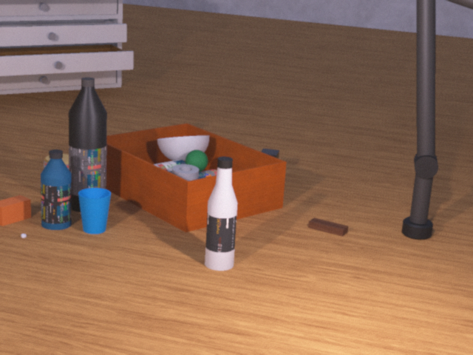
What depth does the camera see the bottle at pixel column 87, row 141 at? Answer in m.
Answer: 2.00 meters
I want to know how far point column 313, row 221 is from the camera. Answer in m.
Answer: 2.04 meters
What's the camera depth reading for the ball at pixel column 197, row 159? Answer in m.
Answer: 2.15 meters
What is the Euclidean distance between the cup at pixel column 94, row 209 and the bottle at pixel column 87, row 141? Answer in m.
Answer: 0.18 meters
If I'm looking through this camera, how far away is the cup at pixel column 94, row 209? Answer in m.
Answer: 1.91 meters
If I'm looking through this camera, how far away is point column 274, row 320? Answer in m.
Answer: 1.60 meters
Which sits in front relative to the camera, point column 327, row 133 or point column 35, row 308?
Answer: point column 35, row 308
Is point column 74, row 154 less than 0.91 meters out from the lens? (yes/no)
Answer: no
